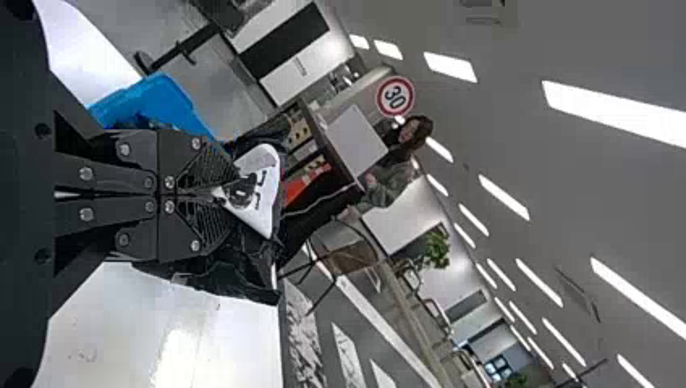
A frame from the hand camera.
### Guess how far point column 182, row 288 is from the lens.
a. 0.4 m b. 0.9 m
a. 0.4 m

### Compare point column 52, row 50 with point column 643, row 215: which one is closer to the camera?
a. point column 643, row 215 b. point column 52, row 50
b. point column 52, row 50

### What's the camera depth reading for point column 665, row 256?
a. 2.8 m b. 1.5 m c. 0.8 m
a. 2.8 m

### Checking: how far is point column 596, row 113 from my camera right now?
a. 2.5 m b. 1.2 m
a. 2.5 m

### depth from camera for point column 662, row 256
a. 1.9 m b. 4.2 m c. 6.1 m d. 2.8 m
d. 2.8 m

### Quick one: depth of point column 646, row 154?
a. 5.2 m b. 3.6 m c. 2.4 m
c. 2.4 m

